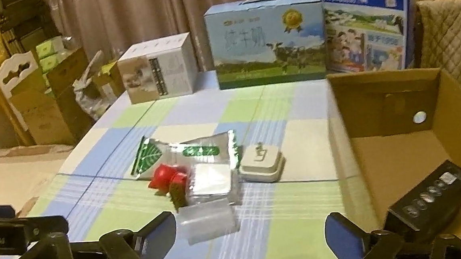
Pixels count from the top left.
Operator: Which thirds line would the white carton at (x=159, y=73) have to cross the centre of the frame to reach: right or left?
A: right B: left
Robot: A
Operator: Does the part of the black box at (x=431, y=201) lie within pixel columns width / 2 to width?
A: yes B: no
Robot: A
